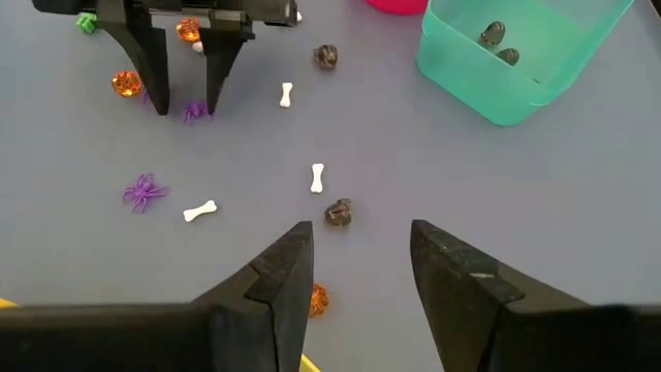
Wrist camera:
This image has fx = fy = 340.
For someone behind the camera facing the same way, is the white bone at (208, 208) on their left-hand side?
Yes
To make the centring error on the purple spider at (138, 192) worse, should the camera be rotated right or left?
Right
From the camera's view, which side of the white bone at (208, 208), left or right, is nearer to the gripper?
Right
